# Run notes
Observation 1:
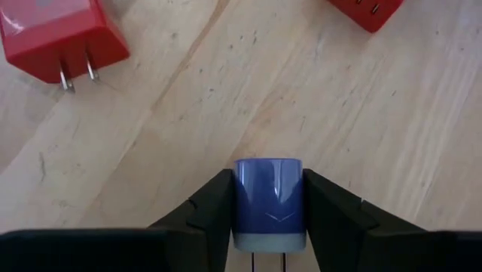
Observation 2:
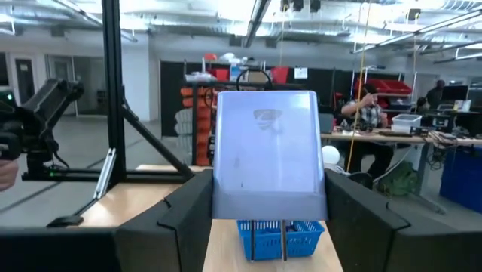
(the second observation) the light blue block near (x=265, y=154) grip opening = 4.1 cm
